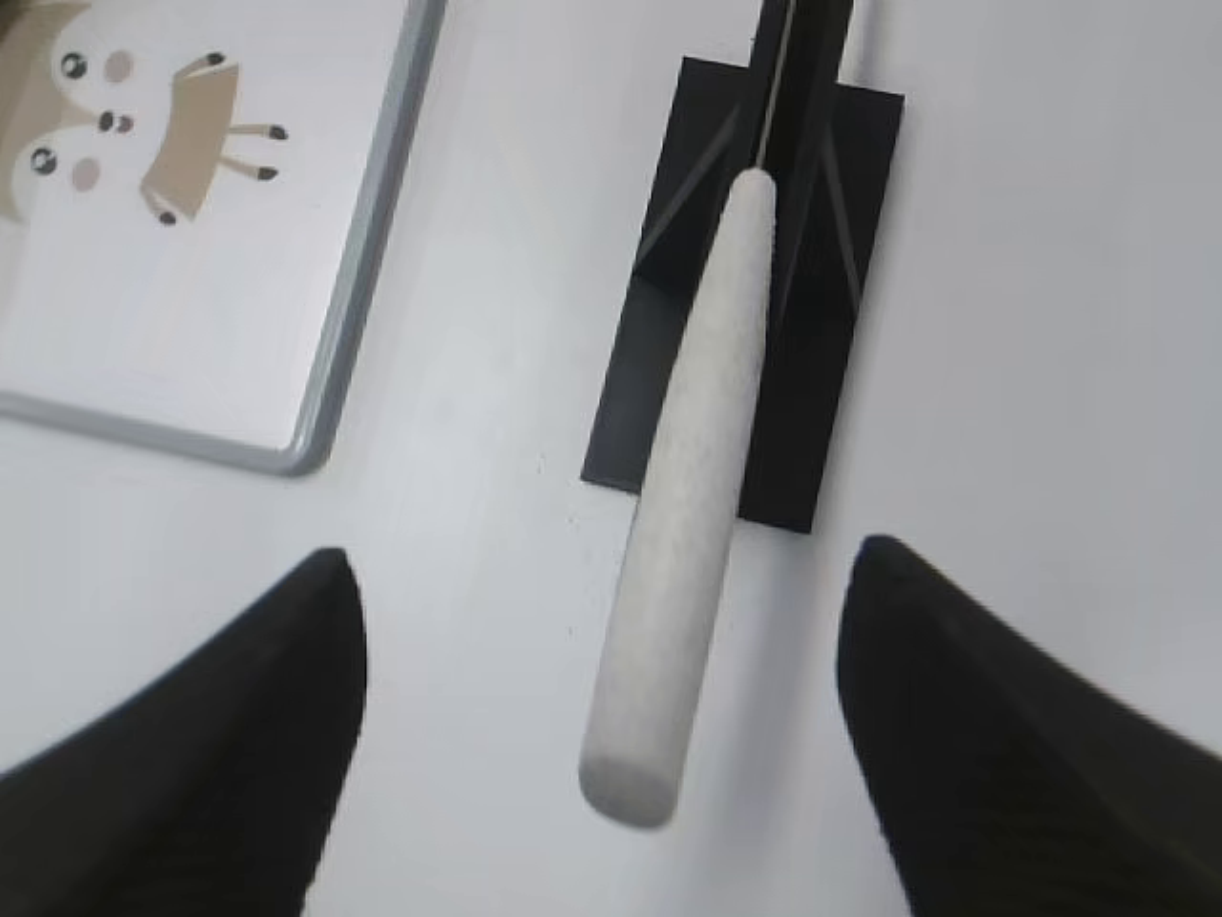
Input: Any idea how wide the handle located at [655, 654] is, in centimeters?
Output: 1.8 centimeters
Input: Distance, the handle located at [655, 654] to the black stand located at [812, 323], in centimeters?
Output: 17.4 centimeters
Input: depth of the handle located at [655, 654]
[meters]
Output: 0.165 meters
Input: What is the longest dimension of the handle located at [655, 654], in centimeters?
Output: 12.6 centimeters
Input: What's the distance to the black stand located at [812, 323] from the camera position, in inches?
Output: 12.3 inches
